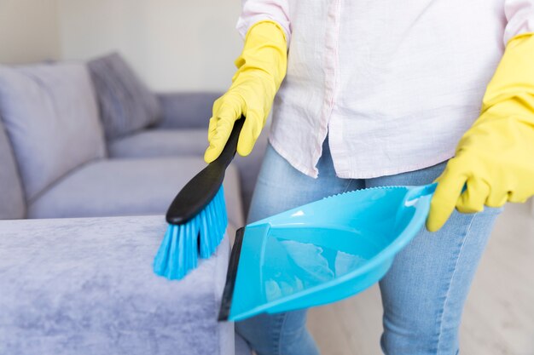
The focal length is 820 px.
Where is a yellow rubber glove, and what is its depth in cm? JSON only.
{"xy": [250, 88], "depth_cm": 127.7}
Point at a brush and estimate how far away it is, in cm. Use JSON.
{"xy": [196, 217], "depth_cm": 98.3}
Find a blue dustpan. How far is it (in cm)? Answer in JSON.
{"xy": [322, 250], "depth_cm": 110.0}
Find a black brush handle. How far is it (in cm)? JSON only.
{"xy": [204, 183], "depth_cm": 99.0}
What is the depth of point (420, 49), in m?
1.160
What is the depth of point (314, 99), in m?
1.272
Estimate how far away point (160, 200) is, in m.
1.808
